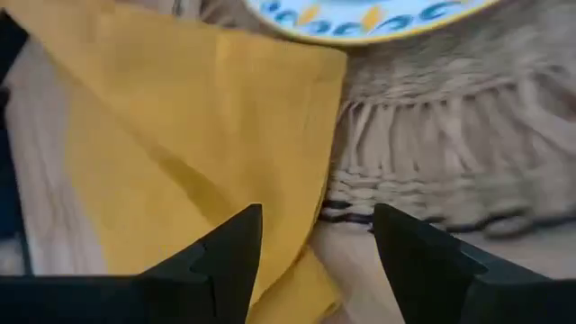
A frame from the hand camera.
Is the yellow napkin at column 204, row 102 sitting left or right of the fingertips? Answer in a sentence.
In the photo, the yellow napkin is found to the left of the gripper.
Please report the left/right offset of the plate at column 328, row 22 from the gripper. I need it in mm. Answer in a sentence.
The side offset from the fingertips to the plate works out to 10 millimeters right.
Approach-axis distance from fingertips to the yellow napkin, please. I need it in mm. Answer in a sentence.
The fingertips would come level with the yellow napkin after a forward move of 88 millimeters.
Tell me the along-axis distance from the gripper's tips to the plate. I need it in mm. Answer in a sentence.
Looking down the gripper's axis, the fingertips are behind the plate by 70 millimeters.
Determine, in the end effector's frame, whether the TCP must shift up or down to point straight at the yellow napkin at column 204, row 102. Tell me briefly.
It's up in the gripper's frame.
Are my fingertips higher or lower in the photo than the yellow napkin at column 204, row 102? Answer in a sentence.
In the photo, the fingertips appear lower than the yellow napkin at column 204, row 102.
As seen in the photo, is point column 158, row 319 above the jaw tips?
No.
